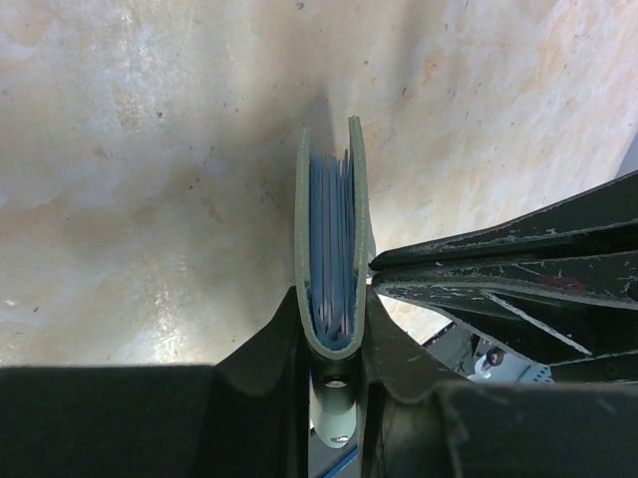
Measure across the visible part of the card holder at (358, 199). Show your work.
True span: about 1.7 cm
Edge pixels: (295, 282), (366, 282)
Span in the image = 366 - 295 = 71 px
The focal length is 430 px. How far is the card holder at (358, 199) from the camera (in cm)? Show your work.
Depth = focal length * true span / span in the image = 430 * 1.7 / 71 = 10.3 cm
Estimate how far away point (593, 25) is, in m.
0.287
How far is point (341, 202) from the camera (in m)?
0.117
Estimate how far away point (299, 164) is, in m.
0.124
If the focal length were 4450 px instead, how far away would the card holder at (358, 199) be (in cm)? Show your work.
Depth = focal length * true span / span in the image = 4450 * 1.7 / 71 = 106.5 cm
